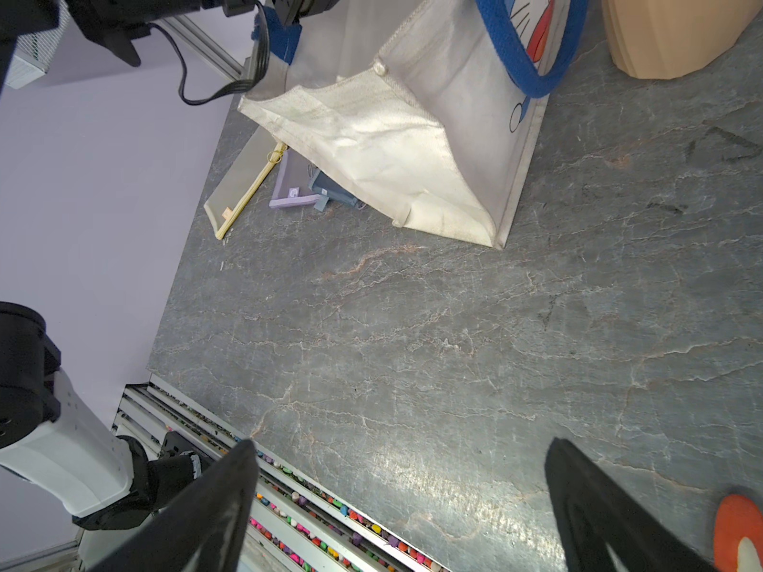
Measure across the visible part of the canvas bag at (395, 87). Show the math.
Physical size ≈ 28.6 cm
Edges: (271, 54), (540, 126)
Apparent size = √((540 - 271)² + (126 - 54)²) = 278 px
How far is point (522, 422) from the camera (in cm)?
30.8
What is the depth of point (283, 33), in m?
0.282
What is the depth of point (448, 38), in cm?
19.3
